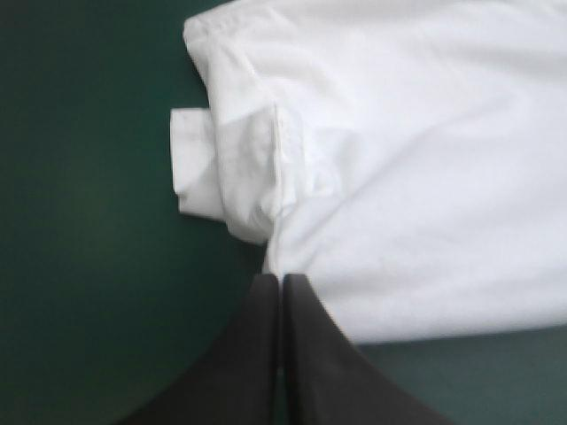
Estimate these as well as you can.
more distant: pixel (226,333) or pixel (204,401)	pixel (226,333)
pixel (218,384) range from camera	2.7 inches
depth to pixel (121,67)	12.1 inches
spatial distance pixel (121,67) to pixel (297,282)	9.9 inches
